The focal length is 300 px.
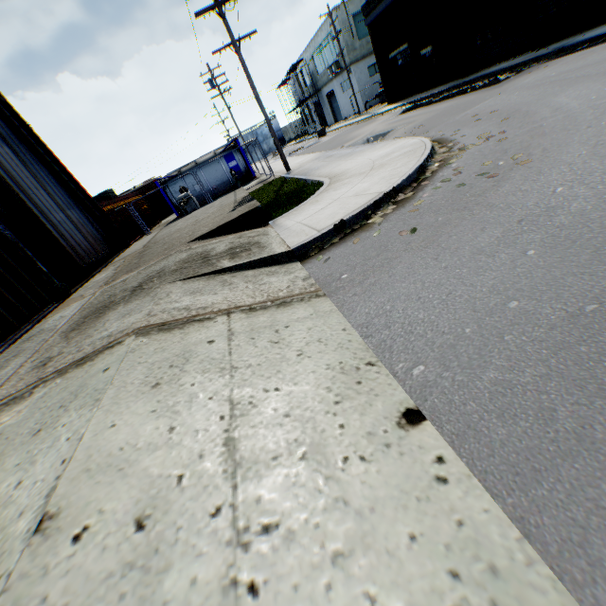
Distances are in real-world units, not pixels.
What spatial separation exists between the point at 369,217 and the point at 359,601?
5185mm

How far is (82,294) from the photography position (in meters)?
7.89

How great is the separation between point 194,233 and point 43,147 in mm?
8416

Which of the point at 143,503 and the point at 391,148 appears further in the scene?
the point at 391,148

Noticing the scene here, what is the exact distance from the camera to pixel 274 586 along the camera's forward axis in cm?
128

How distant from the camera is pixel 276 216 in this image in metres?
8.49

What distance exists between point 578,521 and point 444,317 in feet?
5.13

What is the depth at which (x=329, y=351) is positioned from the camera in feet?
9.01

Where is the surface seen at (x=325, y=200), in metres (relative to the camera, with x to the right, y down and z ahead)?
(0.54, -2.48, 7.31)

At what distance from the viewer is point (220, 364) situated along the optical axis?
2777mm

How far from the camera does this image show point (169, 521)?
1.57 m

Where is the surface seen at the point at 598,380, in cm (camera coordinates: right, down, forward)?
(167, 44, 171)

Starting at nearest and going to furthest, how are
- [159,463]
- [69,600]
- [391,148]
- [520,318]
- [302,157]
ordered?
[69,600] < [159,463] < [520,318] < [391,148] < [302,157]

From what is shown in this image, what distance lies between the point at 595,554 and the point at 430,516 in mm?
603

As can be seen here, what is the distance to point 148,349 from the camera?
3.16m

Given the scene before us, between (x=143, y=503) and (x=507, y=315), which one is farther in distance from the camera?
(x=507, y=315)

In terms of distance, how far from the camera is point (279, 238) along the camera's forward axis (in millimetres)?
6211

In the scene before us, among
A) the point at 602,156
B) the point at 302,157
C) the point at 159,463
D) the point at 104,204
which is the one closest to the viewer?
the point at 159,463

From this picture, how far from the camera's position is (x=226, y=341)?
10.3 feet

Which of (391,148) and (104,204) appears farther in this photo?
(104,204)

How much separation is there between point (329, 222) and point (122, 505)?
4.97m

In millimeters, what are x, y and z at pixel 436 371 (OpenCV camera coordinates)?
(975, 503, 2221)

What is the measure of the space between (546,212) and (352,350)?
2.68 metres
